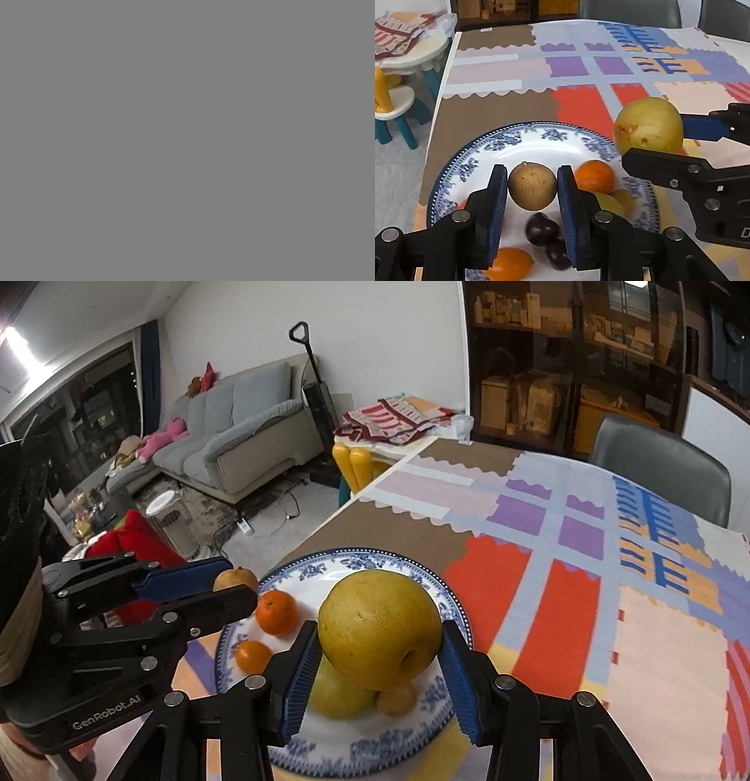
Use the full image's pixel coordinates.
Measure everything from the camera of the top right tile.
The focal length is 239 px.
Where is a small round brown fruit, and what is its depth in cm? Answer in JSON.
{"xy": [532, 185], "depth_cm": 11.0}
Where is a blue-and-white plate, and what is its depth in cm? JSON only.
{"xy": [496, 147], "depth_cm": 26.0}
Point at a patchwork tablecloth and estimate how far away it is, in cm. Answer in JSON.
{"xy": [573, 65], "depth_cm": 41.0}
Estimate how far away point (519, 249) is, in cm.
16.5
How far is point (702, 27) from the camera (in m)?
0.750
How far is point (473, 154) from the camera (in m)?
0.250
